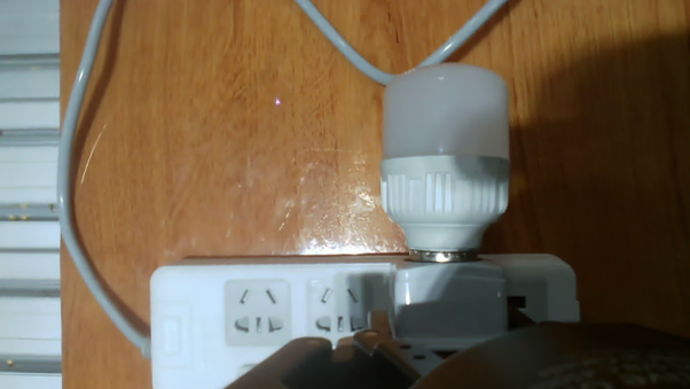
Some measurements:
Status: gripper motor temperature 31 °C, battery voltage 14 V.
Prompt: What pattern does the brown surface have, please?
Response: A wood grain pattern.

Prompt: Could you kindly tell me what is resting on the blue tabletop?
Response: The tabletop is actually brown rather than blue, and a white power strip is resting on it.

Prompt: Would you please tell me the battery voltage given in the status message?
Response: The battery voltage is 14 V.

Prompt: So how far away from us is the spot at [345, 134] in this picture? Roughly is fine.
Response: The depth is 294 millimetres.

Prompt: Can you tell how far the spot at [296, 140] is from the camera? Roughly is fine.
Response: The camera is 296 millimetres from the spot at [296, 140].

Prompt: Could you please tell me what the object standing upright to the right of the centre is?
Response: It is a white light bulb.

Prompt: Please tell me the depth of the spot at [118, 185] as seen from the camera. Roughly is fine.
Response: That's 306 millimetres.

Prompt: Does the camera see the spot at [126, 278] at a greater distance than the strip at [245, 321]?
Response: Yes.

